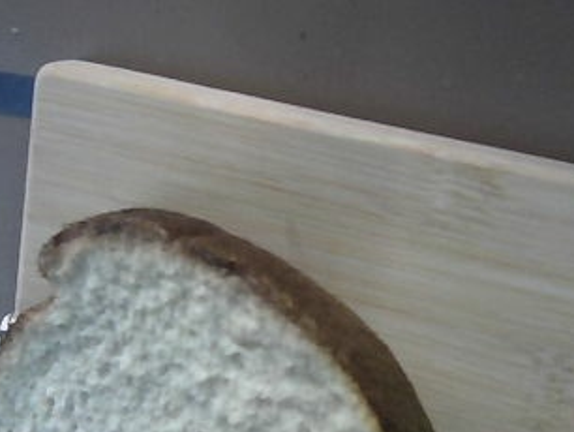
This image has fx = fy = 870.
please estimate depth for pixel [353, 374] Around 16.9 cm
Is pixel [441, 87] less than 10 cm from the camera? No
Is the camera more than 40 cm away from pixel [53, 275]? No
